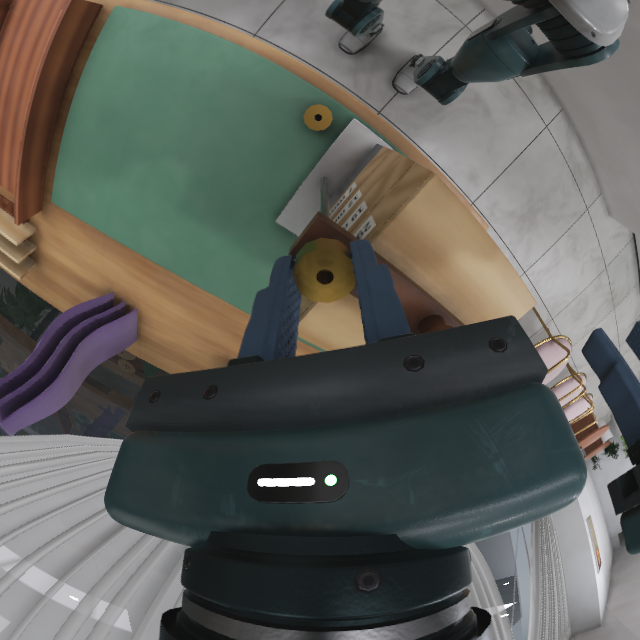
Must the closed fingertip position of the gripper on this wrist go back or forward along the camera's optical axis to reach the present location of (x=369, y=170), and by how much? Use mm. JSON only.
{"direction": "forward", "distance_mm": 97}

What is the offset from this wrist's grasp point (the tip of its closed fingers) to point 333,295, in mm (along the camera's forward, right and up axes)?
(-5, 4, -18)

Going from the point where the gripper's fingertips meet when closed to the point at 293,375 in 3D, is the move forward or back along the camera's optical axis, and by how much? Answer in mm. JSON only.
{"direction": "back", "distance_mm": 84}

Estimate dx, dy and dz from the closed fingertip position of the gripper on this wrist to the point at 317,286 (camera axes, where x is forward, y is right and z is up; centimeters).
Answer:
(-0.8, -0.4, -1.4)

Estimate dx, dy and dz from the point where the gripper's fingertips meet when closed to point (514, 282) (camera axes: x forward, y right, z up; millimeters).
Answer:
(30, 146, -2)

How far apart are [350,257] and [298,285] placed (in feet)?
0.097

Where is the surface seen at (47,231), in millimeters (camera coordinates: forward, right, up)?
(344, -525, 170)

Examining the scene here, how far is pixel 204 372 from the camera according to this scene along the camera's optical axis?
74 mm

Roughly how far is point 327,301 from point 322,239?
0.106ft

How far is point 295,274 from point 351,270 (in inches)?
1.08

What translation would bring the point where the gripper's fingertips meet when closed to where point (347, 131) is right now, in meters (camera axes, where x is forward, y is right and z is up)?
(0.123, 0.029, 0.185)

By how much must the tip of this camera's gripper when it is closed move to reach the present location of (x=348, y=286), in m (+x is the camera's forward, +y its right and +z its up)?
(-0.008, 0.012, -0.013)

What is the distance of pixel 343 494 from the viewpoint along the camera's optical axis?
4.1 centimetres

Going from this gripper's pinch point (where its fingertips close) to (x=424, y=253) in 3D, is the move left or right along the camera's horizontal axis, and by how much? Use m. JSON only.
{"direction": "right", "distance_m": 0.064}

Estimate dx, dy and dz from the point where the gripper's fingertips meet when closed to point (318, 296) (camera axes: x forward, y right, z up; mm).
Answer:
(-4, -4, -18)

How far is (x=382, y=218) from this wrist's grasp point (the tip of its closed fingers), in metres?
0.054

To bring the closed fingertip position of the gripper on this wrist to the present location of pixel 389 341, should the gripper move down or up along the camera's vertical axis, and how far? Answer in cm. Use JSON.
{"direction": "down", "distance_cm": 3.5}

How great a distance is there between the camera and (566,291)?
141.1cm

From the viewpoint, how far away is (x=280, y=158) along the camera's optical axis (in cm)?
30.3

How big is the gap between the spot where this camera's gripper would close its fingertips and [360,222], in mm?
71
